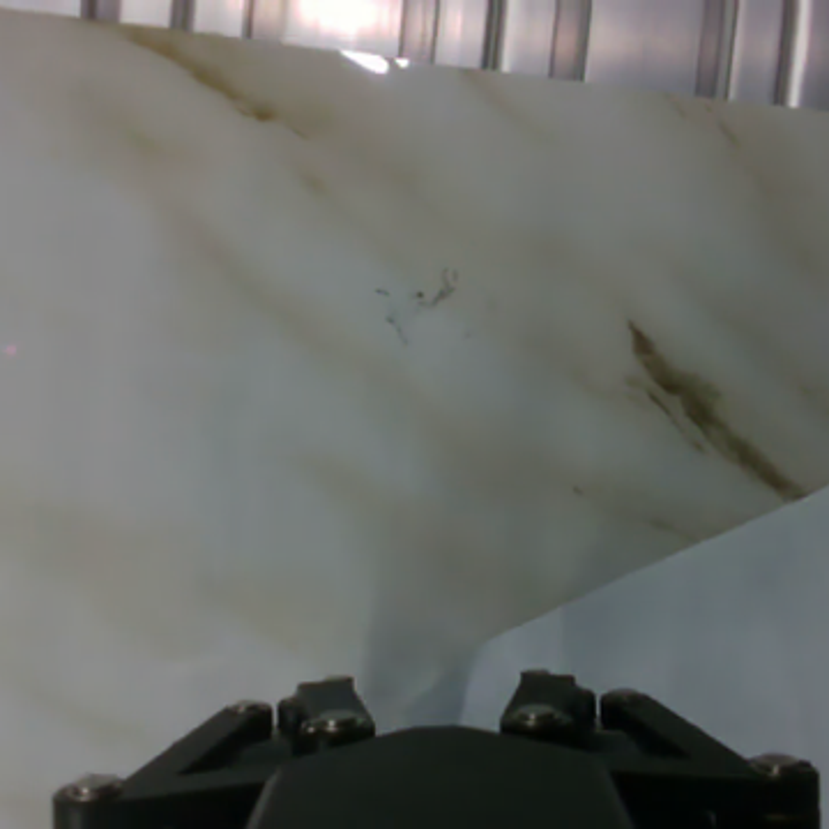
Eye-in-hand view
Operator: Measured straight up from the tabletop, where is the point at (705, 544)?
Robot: About 0.0 cm.
